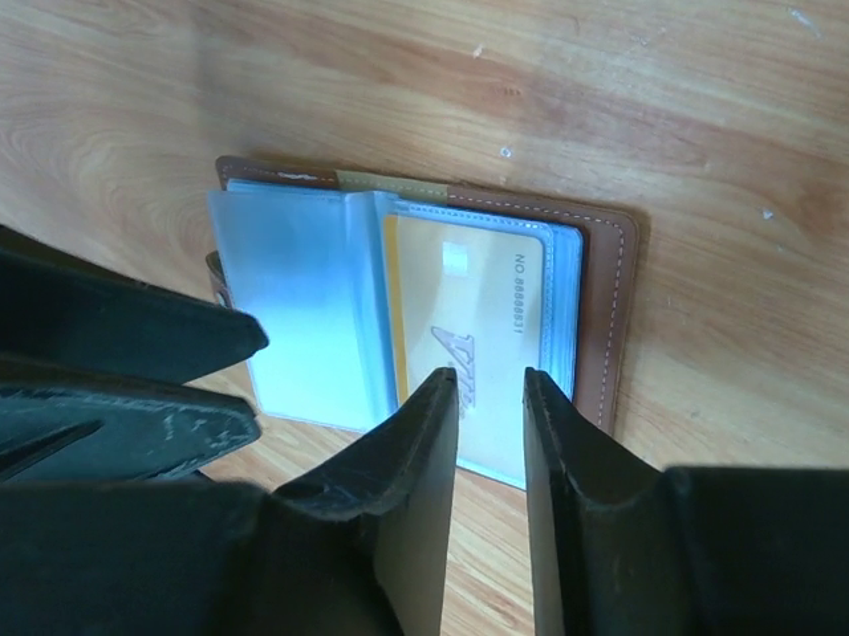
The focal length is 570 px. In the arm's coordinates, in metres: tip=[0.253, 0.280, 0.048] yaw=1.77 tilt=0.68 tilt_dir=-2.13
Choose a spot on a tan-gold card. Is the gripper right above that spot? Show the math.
Tan-gold card: at (460, 270)
Going straight down, the gripper lands at: (515, 342)
Offset right in the picture: about -0.017 m
Offset up in the picture: about 0.020 m
Picture right, in the arm's axes = (cos(yaw), sin(yaw)) = (cos(1.77), sin(1.77)) = (-0.198, 0.980)
Picture up, in the arm's axes = (-sin(yaw), cos(yaw)) = (-0.980, -0.198)
Move = offset right * picture right + offset up * picture up = -0.017 * (-0.198, 0.980) + 0.020 * (-0.980, -0.198) = (-0.016, -0.021) m
New position = tip + move = (0.253, 0.280) + (-0.016, -0.021) = (0.237, 0.259) m
Distance to move = sqrt((-0.016)^2 + (-0.021)^2) = 0.026 m
Lined up (within 0.02 m)? 0.026 >= 0.02, so no
